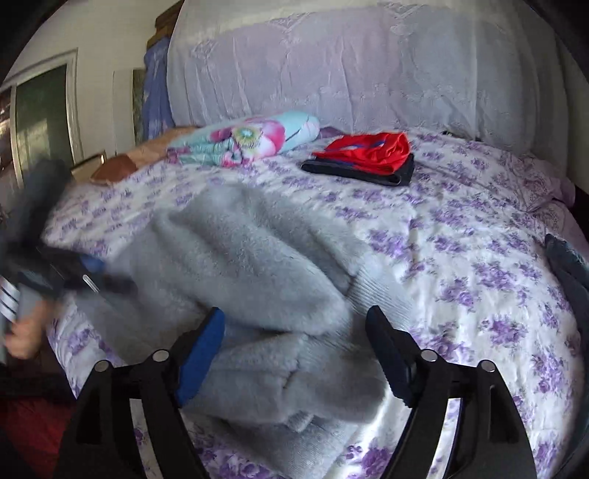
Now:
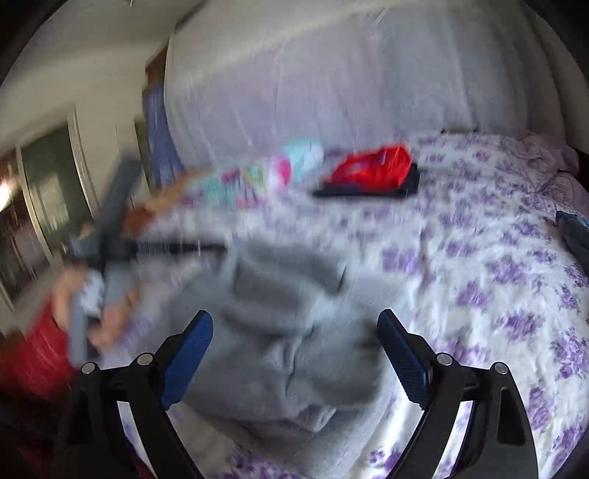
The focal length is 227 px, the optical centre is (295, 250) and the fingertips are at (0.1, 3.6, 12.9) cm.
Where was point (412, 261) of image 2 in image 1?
[400, 246]
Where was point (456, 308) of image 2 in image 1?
[443, 302]
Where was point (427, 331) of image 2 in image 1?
[412, 319]
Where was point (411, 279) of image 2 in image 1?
[399, 264]
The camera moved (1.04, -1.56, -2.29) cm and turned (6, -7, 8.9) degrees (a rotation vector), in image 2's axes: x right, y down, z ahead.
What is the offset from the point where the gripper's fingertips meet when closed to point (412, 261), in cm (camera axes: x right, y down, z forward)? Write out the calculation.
Match in image 1: (400, 246)
Lens distortion: too large to triangulate
Depth by eye ≈ 27.5 cm
Right of the camera ≈ 15.6 cm
Down from the camera ≈ 1.4 cm
From the fingertips = (right, down, depth) - fingertips = (15.6, 1.4, 27.5) - (0.1, 3.6, 12.9) = (15.5, -2.2, 14.6) cm
Would the fingertips close on that exact spot? no
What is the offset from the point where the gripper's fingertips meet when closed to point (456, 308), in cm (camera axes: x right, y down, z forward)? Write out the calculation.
Match in image 1: (443, 302)
Lens distortion: too large to triangulate
Depth by eye ≈ 18.7 cm
Right of the camera ≈ 16.8 cm
Down from the camera ≈ 6.1 cm
From the fingertips = (right, down, depth) - fingertips = (16.8, 6.1, 18.7) - (0.1, 3.6, 12.9) = (16.7, 2.5, 5.8) cm
Would the fingertips close on that exact spot? no
